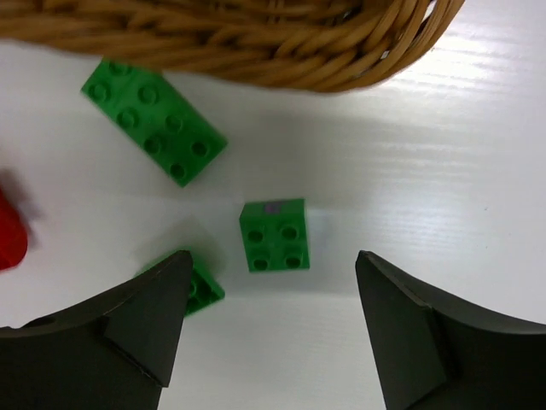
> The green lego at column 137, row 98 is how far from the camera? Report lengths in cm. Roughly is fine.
approximately 15 centimetres
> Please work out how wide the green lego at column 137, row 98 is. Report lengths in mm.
approximately 30 millimetres
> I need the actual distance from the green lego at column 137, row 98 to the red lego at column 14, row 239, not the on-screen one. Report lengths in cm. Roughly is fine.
approximately 11 centimetres
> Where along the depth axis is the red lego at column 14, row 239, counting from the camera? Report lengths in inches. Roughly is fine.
approximately 7 inches
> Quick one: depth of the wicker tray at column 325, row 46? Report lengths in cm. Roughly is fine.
approximately 9 centimetres
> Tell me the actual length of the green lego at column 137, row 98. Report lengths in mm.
approximately 62 millimetres
